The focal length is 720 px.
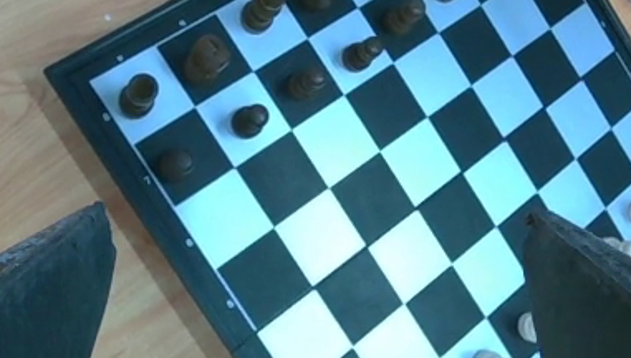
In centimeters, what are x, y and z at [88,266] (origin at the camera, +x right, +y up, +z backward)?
(-4.2, -1.6, -13.5)

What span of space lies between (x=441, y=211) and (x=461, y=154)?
3.4 cm

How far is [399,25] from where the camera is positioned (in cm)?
38.2

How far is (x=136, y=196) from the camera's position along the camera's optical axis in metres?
0.337

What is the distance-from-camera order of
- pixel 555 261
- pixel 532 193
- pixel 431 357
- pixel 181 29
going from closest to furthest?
1. pixel 555 261
2. pixel 181 29
3. pixel 431 357
4. pixel 532 193

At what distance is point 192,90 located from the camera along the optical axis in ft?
1.150

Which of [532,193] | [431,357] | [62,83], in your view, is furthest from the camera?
[532,193]

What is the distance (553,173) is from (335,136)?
0.138m

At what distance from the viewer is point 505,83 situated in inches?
16.32

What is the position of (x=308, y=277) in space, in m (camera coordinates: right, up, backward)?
(-0.003, -0.049, -0.361)

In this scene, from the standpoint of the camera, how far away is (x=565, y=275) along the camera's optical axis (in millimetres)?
125

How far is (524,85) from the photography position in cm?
41.9

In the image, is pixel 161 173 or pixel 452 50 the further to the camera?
pixel 452 50

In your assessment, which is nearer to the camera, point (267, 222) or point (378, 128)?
point (267, 222)

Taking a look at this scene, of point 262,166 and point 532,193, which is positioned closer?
point 262,166

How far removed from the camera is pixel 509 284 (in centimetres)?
40.1

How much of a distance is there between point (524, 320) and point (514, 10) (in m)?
0.180

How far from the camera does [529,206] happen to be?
411mm

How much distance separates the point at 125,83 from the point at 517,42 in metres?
0.228

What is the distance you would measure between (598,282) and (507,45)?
0.329 m

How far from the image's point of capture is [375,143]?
38.1cm

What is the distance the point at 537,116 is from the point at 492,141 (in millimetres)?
36

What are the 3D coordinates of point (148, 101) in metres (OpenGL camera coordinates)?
(-0.074, 0.034, -0.318)
